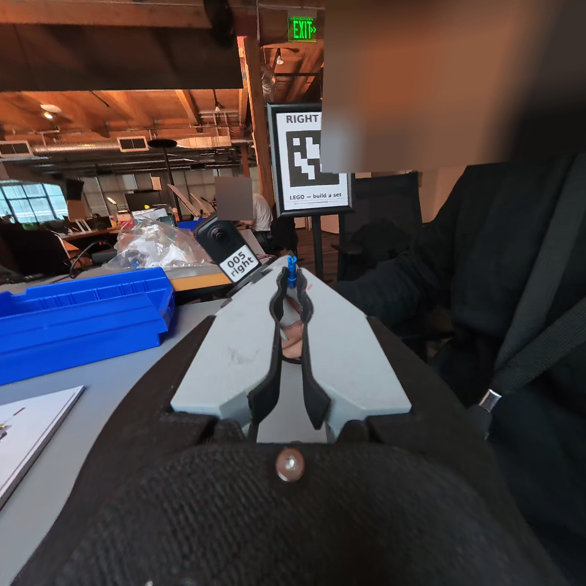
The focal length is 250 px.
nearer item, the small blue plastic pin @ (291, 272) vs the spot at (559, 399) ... The small blue plastic pin @ (291, 272)
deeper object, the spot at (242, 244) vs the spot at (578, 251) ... The spot at (242, 244)
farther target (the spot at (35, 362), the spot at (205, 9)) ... The spot at (205, 9)
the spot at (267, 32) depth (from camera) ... 313.8 centimetres
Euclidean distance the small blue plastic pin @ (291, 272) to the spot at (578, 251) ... 19.7 centimetres
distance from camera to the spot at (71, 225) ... 296.0 centimetres
